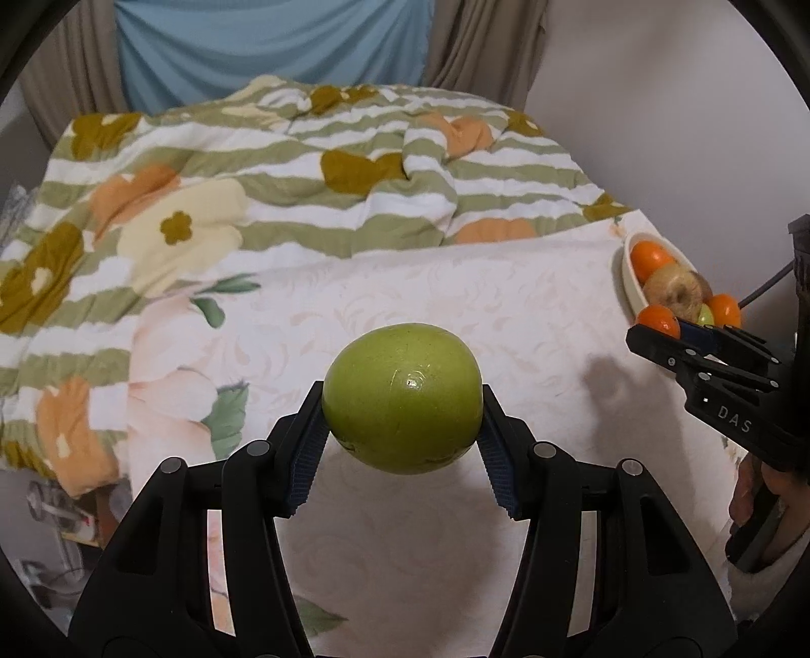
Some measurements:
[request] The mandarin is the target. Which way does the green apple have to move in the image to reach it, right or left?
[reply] right
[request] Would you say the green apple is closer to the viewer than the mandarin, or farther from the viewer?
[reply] closer
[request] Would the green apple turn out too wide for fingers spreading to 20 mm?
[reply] yes
